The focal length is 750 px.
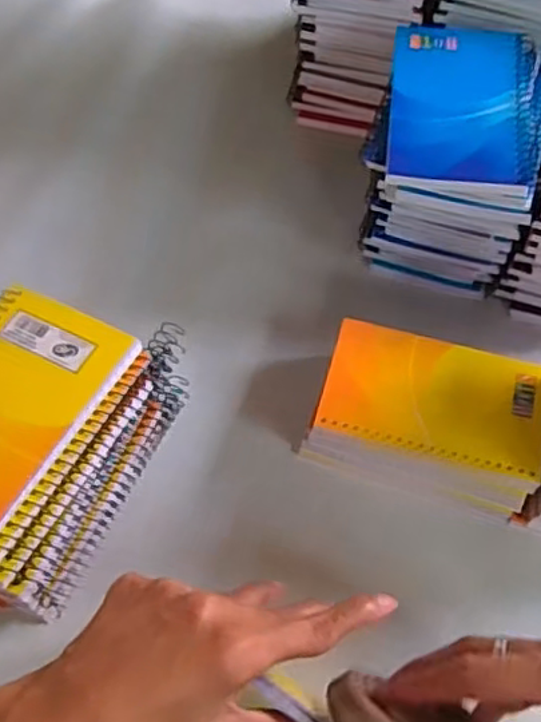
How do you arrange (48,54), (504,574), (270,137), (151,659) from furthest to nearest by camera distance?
(48,54), (270,137), (504,574), (151,659)

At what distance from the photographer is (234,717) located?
0.30m

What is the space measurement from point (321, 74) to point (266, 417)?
286 millimetres

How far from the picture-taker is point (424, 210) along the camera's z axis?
48.0cm

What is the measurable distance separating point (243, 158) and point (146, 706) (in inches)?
17.23

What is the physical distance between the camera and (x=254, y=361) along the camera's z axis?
0.50 metres

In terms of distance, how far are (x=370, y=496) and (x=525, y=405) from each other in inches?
4.19

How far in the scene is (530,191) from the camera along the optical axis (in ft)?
1.44

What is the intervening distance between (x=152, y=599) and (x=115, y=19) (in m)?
0.57

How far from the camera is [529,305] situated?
1.746 feet

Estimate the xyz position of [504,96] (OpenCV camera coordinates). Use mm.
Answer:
(142, -158, 468)

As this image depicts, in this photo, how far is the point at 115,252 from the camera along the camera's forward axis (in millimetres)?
558

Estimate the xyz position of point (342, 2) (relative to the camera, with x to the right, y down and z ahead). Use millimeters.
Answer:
(51, -250, 549)

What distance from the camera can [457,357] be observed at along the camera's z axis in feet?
1.50

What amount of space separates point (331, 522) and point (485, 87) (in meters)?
0.28

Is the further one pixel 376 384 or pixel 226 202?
pixel 226 202

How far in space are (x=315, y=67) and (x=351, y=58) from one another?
0.03 metres

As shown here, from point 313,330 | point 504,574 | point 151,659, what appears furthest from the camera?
point 313,330

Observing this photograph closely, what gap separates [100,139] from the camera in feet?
2.01

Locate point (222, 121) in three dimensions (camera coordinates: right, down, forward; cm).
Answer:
(-3.9, -19.1, 62.1)

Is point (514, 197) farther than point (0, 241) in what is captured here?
No

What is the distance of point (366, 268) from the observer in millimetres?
555
